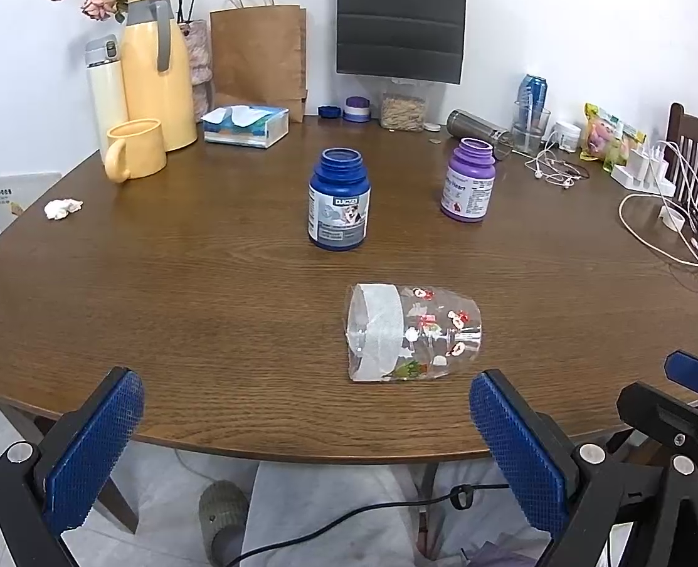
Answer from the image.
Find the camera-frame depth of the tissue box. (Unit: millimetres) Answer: approx. 591 mm
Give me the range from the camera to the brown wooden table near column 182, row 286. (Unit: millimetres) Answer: approx. 345 mm
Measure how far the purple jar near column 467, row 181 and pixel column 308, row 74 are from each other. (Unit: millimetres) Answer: approx. 536 mm
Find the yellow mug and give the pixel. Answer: column 134, row 148
